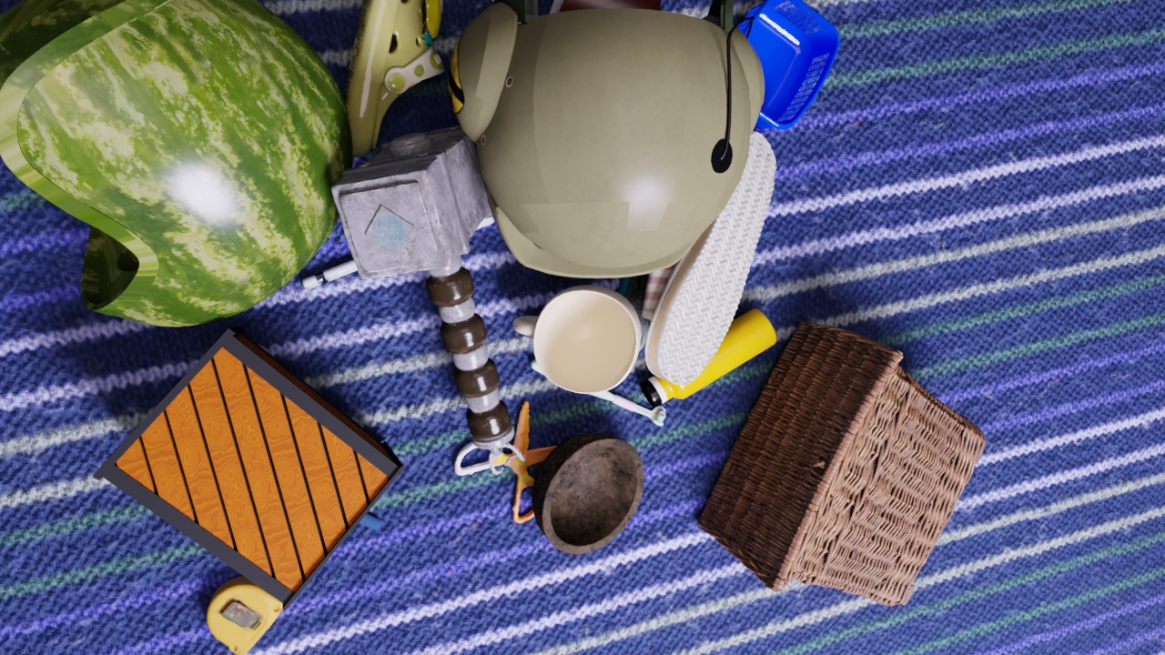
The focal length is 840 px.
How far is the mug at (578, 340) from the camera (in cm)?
78.7
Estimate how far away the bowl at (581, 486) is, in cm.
82.4
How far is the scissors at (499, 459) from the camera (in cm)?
83.3
